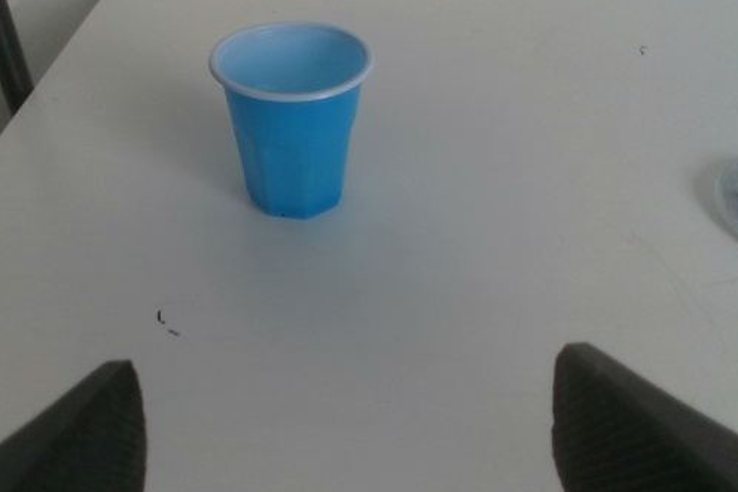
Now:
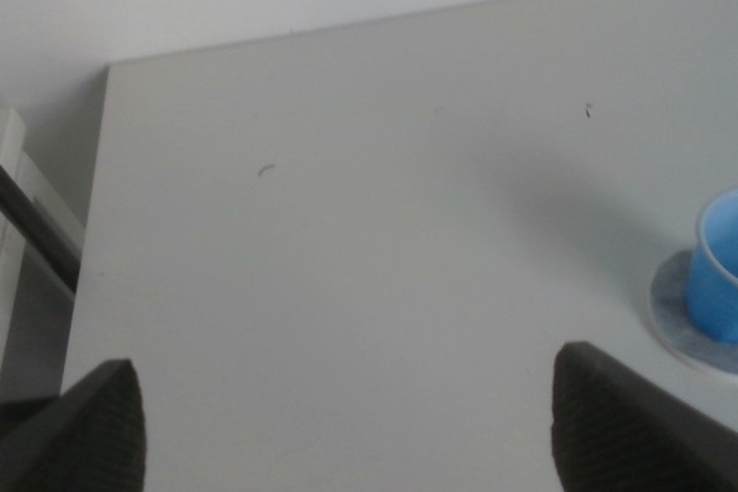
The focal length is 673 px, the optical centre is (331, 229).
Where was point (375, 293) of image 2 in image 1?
[379, 155]
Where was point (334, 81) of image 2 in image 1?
[362, 2]
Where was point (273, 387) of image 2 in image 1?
[236, 216]
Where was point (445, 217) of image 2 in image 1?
[469, 108]
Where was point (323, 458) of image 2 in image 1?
[285, 286]
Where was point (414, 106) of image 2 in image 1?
[445, 28]
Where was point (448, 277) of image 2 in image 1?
[467, 153]
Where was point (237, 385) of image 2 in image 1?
[192, 209]
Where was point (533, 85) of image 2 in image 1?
[575, 29]
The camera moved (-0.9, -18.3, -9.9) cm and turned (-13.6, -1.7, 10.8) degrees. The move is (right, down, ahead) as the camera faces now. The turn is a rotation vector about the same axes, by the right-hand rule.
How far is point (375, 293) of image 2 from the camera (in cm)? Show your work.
Match in image 1: (379, 155)
Lens distortion: small
With the camera's turn undone = (379, 155) rotated by (13.6, 1.7, -10.8) degrees = (371, -24)
Disparity in y = -24 - 293 = -317 px
Pixels from centre = -24 - 229 = -253 px
Depth = (focal length * move down - pixels from centre * move ahead) / disparity = (673 * (-18.3) - (-253) * (-9.9)) / (-317) = (-12315.9 - 2504.7) / (-317) = -14820.6 / (-317) = 46.8 cm
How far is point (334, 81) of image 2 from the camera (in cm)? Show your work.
Match in image 1: (362, 2)
Lens distortion: small
With the camera's turn undone = (362, 2) rotated by (13.6, 1.7, -10.8) degrees = (322, -199)
Disparity in y = -199 - 81 = -280 px
Pixels from centre = -199 - 229 = -428 px
Depth = (focal length * move down - pixels from centre * move ahead) / disparity = (673 * (-18.3) - (-428) * (-9.9)) / (-280) = (-12315.9 - 4237.2) / (-280) = -16553.1 / (-280) = 59.1 cm
